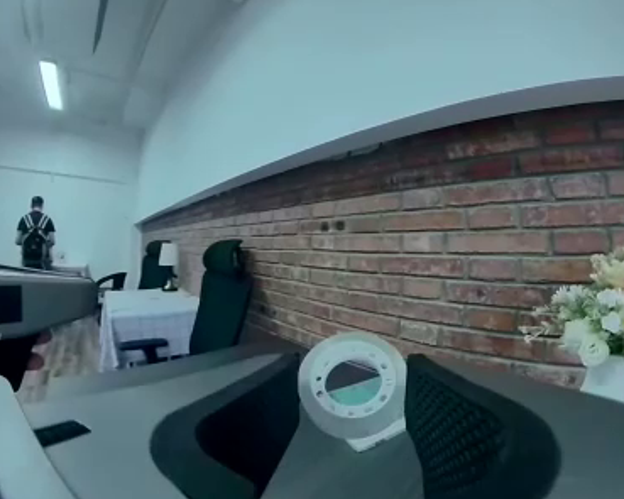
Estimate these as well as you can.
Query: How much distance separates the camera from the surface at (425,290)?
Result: approx. 60.4cm
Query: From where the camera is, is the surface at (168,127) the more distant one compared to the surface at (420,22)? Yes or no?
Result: yes
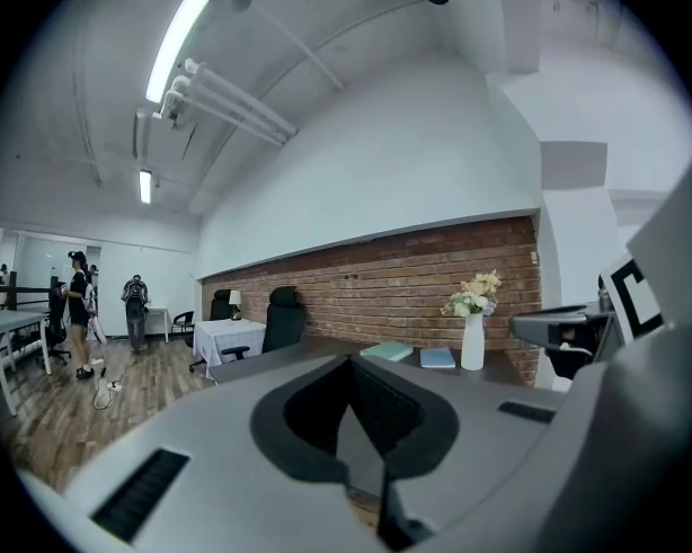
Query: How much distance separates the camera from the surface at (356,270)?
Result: approx. 113.6cm
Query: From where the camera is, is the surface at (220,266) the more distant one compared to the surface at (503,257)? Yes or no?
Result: yes
